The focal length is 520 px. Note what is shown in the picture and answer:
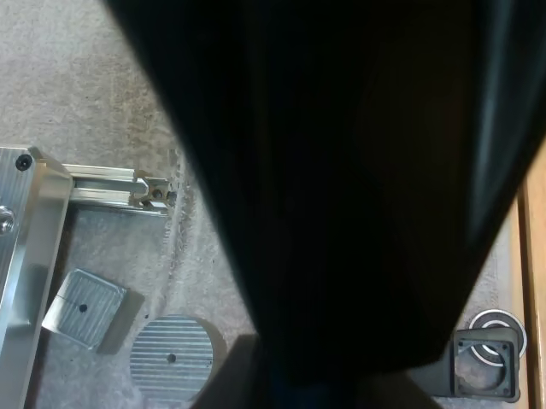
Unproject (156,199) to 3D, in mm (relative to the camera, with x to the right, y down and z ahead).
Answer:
(-76, -3, 342)

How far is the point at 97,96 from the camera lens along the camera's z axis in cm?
38.3

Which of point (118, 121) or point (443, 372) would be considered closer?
point (443, 372)

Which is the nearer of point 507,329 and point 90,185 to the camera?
point 507,329

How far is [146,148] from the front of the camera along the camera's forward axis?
1.197 ft

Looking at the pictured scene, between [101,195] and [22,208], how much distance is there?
0.048 meters

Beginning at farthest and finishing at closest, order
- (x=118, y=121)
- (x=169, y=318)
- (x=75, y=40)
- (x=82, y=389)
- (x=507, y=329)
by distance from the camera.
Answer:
1. (x=75, y=40)
2. (x=118, y=121)
3. (x=82, y=389)
4. (x=169, y=318)
5. (x=507, y=329)

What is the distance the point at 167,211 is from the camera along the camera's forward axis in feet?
1.140

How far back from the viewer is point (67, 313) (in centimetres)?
31.1

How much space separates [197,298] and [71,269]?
90mm

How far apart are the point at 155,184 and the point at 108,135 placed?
6.0 cm

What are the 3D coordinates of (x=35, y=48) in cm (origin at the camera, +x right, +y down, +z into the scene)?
(-18.0, -11.9, 40.3)

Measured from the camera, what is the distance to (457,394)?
0.899ft

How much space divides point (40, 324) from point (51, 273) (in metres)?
0.031

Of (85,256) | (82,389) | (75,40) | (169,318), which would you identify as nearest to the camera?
(169,318)

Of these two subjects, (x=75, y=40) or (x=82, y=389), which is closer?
(x=82, y=389)

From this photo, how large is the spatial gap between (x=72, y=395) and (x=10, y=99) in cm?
22.0

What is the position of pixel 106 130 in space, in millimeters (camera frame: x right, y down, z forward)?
(-118, -53, 374)

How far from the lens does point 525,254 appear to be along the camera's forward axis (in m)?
0.306

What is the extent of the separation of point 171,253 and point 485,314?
19.5 cm

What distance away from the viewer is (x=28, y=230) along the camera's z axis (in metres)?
0.304

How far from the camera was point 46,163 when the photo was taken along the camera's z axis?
0.316m

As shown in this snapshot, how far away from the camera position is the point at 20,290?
0.986 ft
